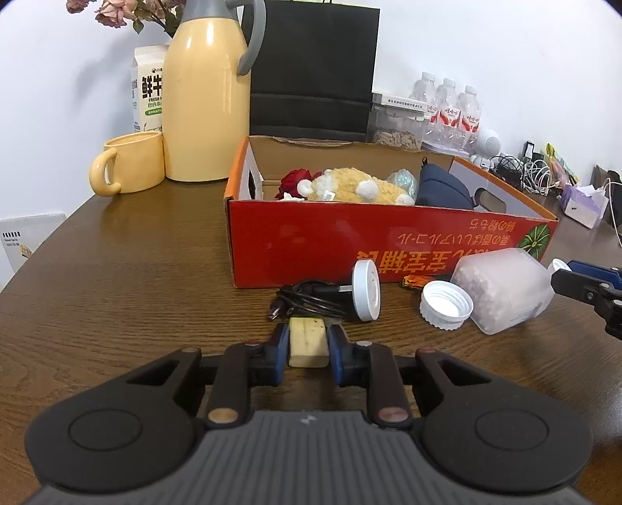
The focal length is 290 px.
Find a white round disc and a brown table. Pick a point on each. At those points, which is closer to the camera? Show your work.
White round disc: at (367, 289), depth: about 17.1 cm
Brown table: at (136, 272), depth: about 21.4 cm
Depths: 17.1 < 21.4
Closer: white round disc
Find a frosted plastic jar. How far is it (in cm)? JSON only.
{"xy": [502, 289], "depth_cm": 17.0}
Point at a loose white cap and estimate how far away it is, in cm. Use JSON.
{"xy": [447, 305], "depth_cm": 19.0}
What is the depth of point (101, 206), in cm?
32.0
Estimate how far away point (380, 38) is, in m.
0.495
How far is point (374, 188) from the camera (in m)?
0.214
